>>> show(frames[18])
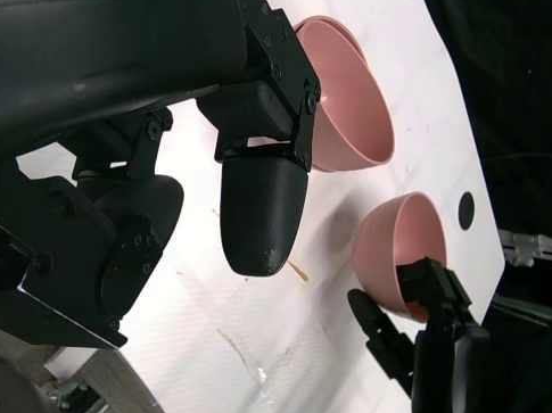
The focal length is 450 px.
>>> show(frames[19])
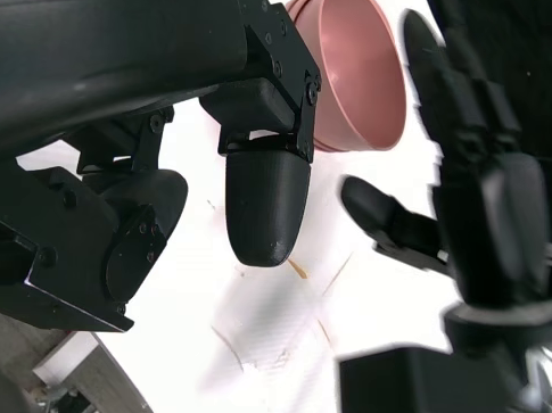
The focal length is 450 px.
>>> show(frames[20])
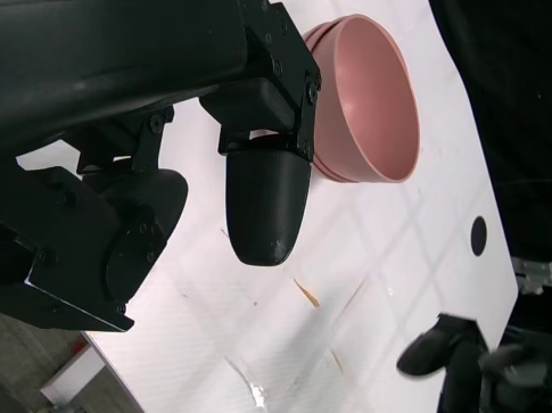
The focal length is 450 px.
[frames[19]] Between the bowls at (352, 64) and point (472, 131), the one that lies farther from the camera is the bowls at (352, 64).
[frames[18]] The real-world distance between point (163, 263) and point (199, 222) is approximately 0.041 metres.
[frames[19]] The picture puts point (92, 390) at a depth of 0.977 metres.
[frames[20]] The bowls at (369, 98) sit 0.376 metres from the camera.
